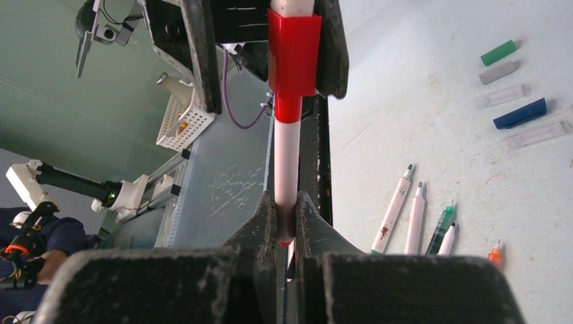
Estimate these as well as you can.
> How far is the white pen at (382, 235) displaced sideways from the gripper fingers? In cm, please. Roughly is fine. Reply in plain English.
Taken left-right from the claw, the white pen at (382, 235) is located 10 cm to the right.
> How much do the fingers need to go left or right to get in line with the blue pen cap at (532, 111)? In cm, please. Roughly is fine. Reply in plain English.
The lateral move that lines the hand up with the blue pen cap at (532, 111) is 22 cm to the right.
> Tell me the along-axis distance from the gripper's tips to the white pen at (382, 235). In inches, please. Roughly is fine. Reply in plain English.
The forward offset of the white pen at (382, 235) from the gripper's fingertips along the gripper's axis is 2 in.
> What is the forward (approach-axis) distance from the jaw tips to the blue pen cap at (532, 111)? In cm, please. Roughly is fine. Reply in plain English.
Projected onto the approach axis, the distance from the fingertips to the blue pen cap at (532, 111) comes to 12 cm.
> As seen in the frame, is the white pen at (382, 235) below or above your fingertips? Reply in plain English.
In the frame, the white pen at (382, 235) is below the fingertips.
